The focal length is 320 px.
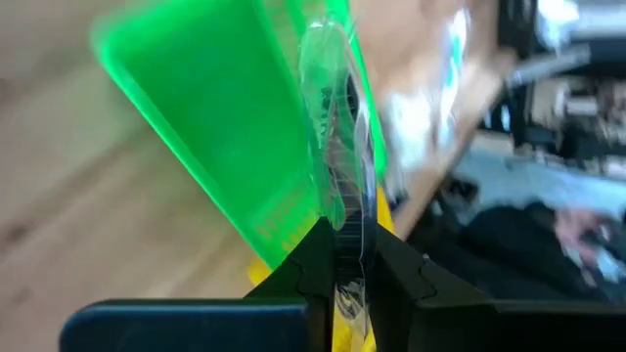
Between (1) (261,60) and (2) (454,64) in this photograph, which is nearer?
(1) (261,60)

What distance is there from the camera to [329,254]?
74mm

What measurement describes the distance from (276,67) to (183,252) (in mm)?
126

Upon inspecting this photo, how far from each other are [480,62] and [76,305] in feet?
1.776

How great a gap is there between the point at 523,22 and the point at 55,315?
0.638 metres

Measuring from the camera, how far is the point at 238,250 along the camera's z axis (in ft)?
0.715

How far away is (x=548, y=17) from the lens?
0.485 m

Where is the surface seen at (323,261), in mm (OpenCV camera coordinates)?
(2, 19, 71)

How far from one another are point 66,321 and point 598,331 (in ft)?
0.642

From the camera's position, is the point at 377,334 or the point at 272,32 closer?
the point at 377,334

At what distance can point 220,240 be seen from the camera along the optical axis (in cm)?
20.5

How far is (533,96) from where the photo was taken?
0.778m

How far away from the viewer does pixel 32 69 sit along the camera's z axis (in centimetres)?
12.0

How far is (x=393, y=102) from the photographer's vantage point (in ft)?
1.037

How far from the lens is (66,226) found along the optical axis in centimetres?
14.0

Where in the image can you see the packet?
(336, 167)

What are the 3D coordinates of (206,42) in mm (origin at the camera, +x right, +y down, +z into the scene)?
(-56, -70, 163)

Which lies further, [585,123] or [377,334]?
[585,123]
